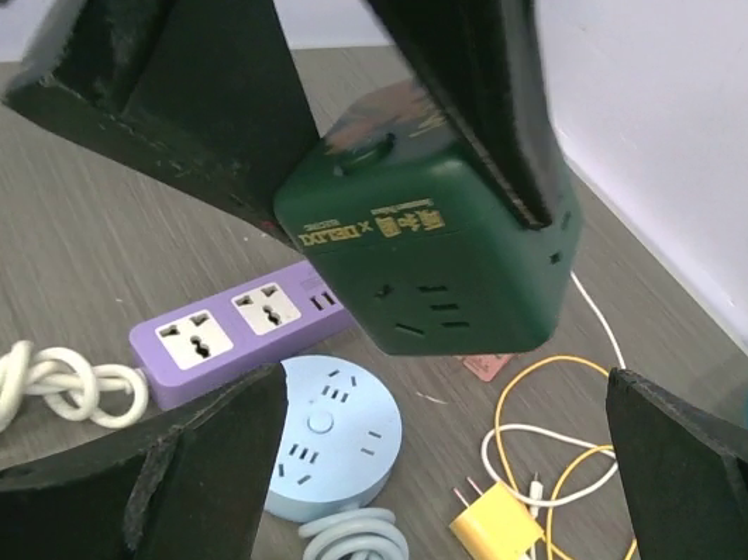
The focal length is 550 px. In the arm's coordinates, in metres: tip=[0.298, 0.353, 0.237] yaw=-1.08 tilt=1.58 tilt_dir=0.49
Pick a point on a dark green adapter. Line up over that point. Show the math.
Dark green adapter: pixel (417, 246)
Going straight down, the gripper lands at: (442, 384)
Gap right in the image ≈ -0.020 m
Gap up in the image ≈ 0.003 m
Image right, in the arm's axes = (cos(yaw), sin(yaw)) = (cos(-1.08), sin(-1.08)) = (0.471, -0.882)
Image up, in the arm's axes = (-sin(yaw), cos(yaw)) = (0.882, 0.471)
Move = gap right × image right + gap up × image up = -0.020 × (0.471, -0.882) + 0.003 × (0.882, 0.471) = (-0.007, 0.019) m
Goal = tip + move = (0.298, 0.353) + (-0.007, 0.019) = (0.291, 0.372) m
Length of the move = √((-0.007)² + 0.019²) = 0.02025 m
Lined up before the move (within 0.02 m)? 0.02025 ≥ 0.02, so no
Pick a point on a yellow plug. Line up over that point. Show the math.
Yellow plug: pixel (496, 528)
Going straight down, the gripper lands at: (442, 384)
Gap right in the image ≈ 0.092 m
Gap up in the image ≈ 0.035 m (measured in the arm's xy plane; from this camera angle, the point appears below the landing spot)
Image right, in the arm's axes = (cos(yaw), sin(yaw)) = (cos(-1.08), sin(-1.08)) = (0.471, -0.882)
Image up, in the arm's axes = (-sin(yaw), cos(yaw)) = (0.882, 0.471)
Move = gap right × image right + gap up × image up = 0.092 × (0.471, -0.882) + 0.035 × (0.882, 0.471) = (0.074, -0.065) m
Goal = tip + move = (0.298, 0.353) + (0.074, -0.065) = (0.372, 0.288) m
Length of the move = √(0.074² + (-0.065)²) = 0.098 m
Lined up before the move (within 0.02 m)? 0.098 ≥ 0.02, so no
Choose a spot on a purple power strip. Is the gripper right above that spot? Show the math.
Purple power strip: pixel (199, 346)
Going straight down, the gripper lands at: (442, 384)
Gap right in the image ≈ -0.100 m
Gap up in the image ≈ 0.117 m
Image right, in the arm's axes = (cos(yaw), sin(yaw)) = (cos(-1.08), sin(-1.08)) = (0.471, -0.882)
Image up, in the arm's axes = (-sin(yaw), cos(yaw)) = (0.882, 0.471)
Move = gap right × image right + gap up × image up = -0.100 × (0.471, -0.882) + 0.117 × (0.882, 0.471) = (0.056, 0.143) m
Goal = tip + move = (0.298, 0.353) + (0.056, 0.143) = (0.354, 0.496) m
Length of the move = √(0.056² + 0.143²) = 0.154 m
Lined up (within 0.02 m)? 0.154 ≥ 0.02, so no
